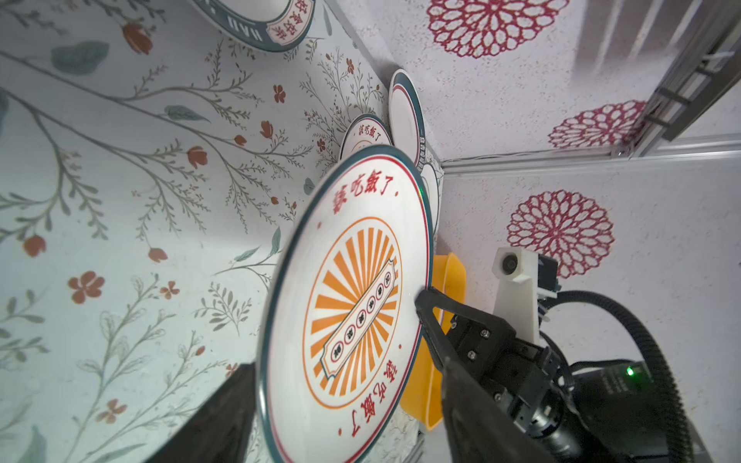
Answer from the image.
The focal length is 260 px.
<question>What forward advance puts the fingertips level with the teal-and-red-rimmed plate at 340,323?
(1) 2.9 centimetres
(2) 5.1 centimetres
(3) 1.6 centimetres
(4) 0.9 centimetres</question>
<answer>2</answer>
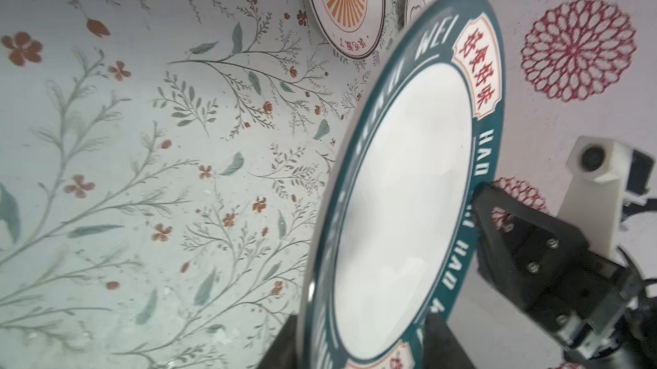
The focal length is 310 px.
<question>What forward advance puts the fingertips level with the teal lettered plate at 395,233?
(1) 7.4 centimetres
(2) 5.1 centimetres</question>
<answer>2</answer>
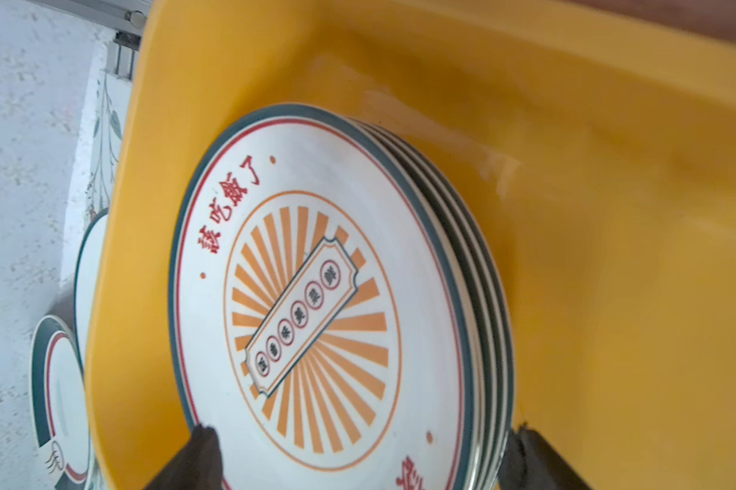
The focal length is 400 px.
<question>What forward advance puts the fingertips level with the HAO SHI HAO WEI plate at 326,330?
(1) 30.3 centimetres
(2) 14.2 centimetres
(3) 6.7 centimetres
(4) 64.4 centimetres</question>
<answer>3</answer>
